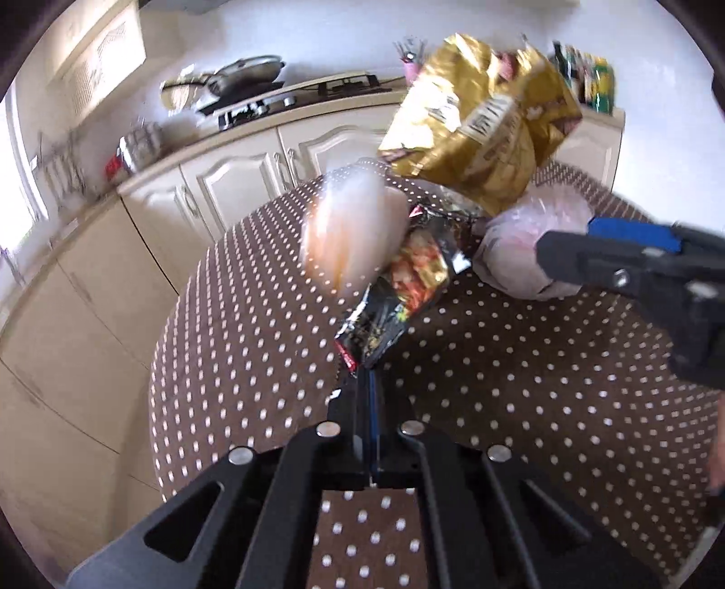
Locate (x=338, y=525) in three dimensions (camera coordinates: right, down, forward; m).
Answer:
(-0.011, 0.095, 0.091)

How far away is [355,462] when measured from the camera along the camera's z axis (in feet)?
0.226

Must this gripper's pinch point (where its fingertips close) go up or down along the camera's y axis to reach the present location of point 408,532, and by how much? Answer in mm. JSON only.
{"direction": "down", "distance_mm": 59}

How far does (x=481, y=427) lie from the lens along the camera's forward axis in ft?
0.368

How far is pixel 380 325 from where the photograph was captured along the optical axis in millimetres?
120

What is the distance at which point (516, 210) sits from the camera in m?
0.158

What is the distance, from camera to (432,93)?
0.499 feet

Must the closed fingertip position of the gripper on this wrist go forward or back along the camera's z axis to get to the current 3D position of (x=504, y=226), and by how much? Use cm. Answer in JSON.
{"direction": "forward", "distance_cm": 2.5}

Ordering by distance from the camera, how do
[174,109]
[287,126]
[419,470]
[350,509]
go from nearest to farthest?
1. [419,470]
2. [350,509]
3. [287,126]
4. [174,109]

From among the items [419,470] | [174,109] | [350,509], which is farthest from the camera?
[174,109]

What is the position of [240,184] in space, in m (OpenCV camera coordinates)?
(-0.429, -0.405, 0.833)

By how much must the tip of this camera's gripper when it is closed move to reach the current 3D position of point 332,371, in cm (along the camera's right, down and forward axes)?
(-1.8, 0.3, 1.8)

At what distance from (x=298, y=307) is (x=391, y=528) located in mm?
146

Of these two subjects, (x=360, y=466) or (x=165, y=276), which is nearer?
(x=360, y=466)

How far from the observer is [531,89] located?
0.378 feet

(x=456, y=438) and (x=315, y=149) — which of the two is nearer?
(x=456, y=438)

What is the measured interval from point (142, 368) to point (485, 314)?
1.343 meters

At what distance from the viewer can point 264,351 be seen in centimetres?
16.5

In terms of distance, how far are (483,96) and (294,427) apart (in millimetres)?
219

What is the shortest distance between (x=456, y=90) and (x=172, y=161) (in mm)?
1025

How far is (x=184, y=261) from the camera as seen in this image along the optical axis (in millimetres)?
1076

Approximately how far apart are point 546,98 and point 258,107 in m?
0.952

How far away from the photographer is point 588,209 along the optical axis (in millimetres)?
147

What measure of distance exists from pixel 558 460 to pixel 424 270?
11.1 centimetres

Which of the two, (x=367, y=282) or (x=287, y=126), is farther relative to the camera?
(x=287, y=126)

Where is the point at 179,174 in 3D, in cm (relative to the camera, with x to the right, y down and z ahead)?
(-68.0, -46.8, 78.1)

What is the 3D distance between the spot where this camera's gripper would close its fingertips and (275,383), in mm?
55
